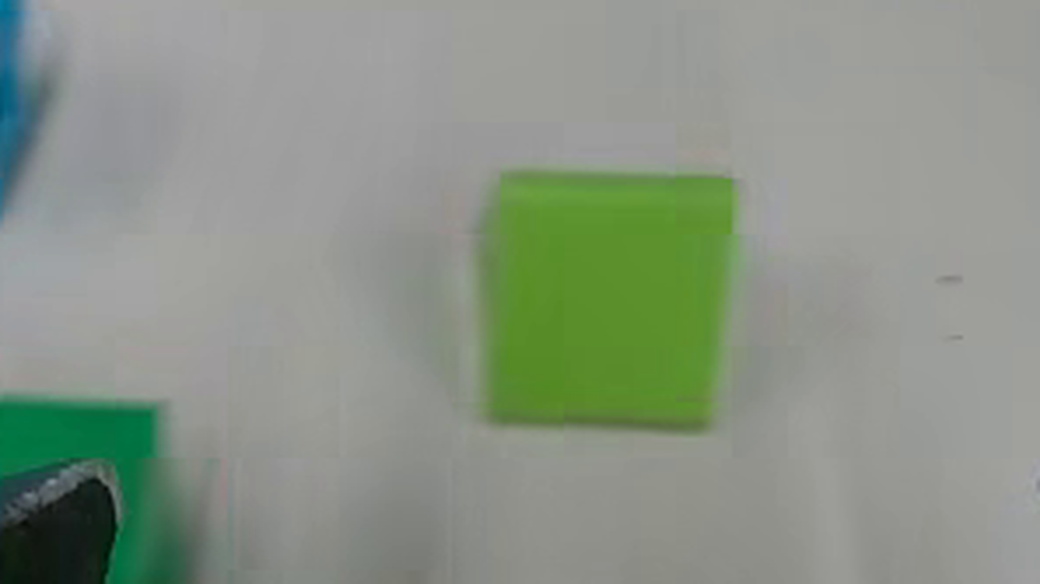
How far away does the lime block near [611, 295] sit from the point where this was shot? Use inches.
6.9 inches
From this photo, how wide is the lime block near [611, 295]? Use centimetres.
3.2 centimetres
